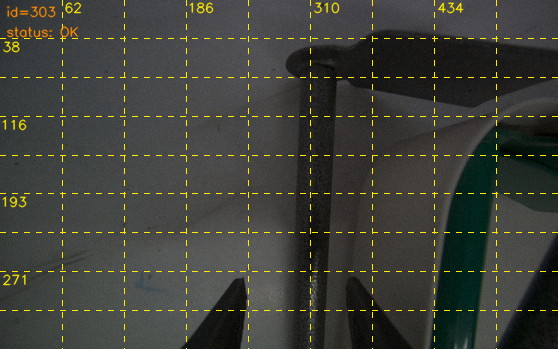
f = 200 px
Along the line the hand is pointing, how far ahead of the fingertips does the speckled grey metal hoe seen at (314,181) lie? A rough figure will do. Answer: About 0.04 m, forward only.
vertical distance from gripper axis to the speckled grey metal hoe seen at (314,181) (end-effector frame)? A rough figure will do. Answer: 0.03 m up.
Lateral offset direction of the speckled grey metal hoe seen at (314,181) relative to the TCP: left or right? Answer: That's right.
